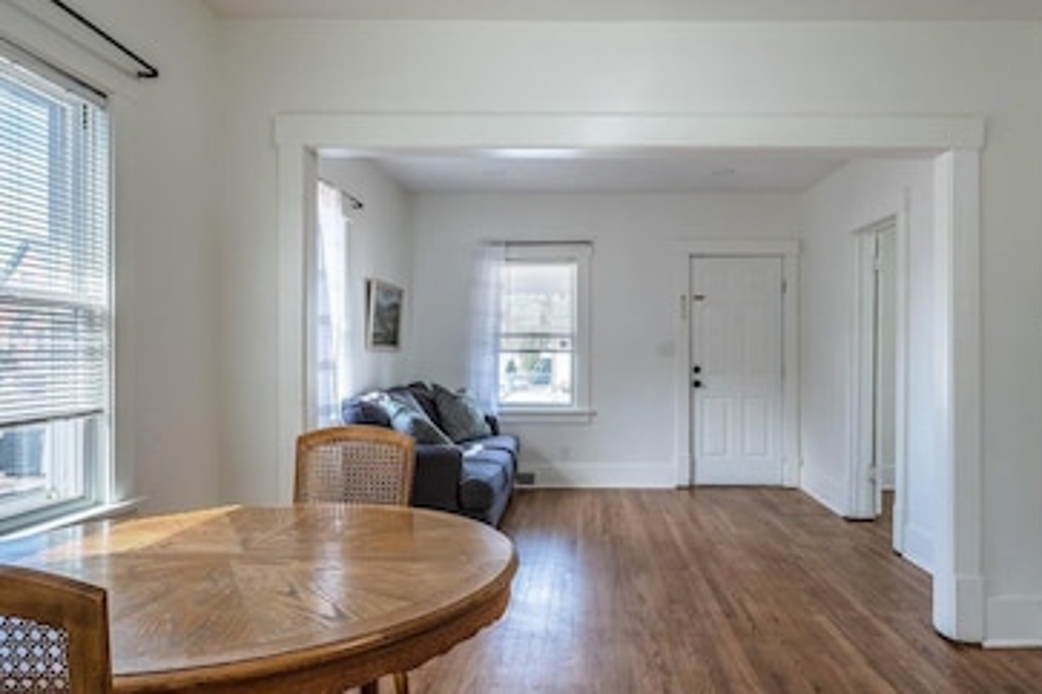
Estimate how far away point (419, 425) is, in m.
4.32
